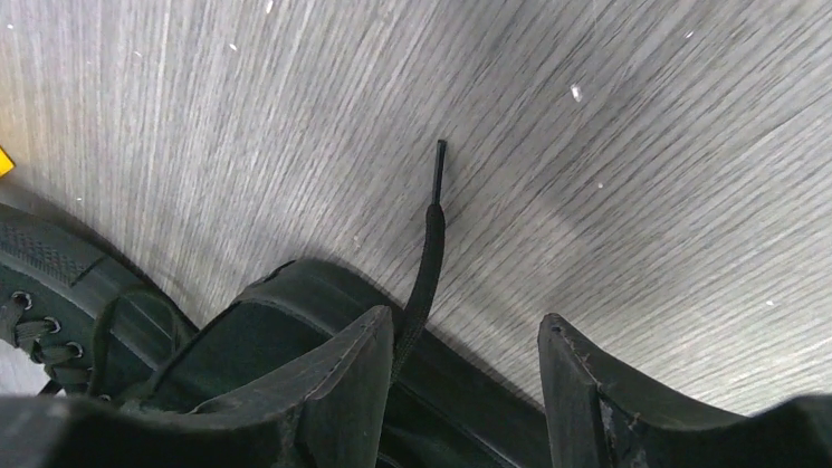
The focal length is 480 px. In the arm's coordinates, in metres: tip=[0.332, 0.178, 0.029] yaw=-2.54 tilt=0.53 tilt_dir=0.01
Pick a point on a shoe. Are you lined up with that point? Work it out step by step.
Shoe: pixel (94, 324)
Where the gripper would land: (486, 294)
Error right in the image ≈ -0.182 m
Error up in the image ≈ -0.051 m
Image right, in the arm's axes = (cos(yaw), sin(yaw)) = (cos(-2.54), sin(-2.54)) = (-0.824, -0.566)
Image up, in the arm's axes = (-sin(yaw), cos(yaw)) = (0.566, -0.824)
Move = error right × image right + error up × image up = -0.182 × (-0.824, -0.566) + (-0.051) × (0.566, -0.824) = (0.121, 0.145) m
New position = tip + move = (0.332, 0.178) + (0.121, 0.145) = (0.453, 0.323) m
Distance to move = √(0.121² + 0.145²) = 0.189 m
Lined up (within 0.02 m)? 0.189 ≥ 0.02, so no
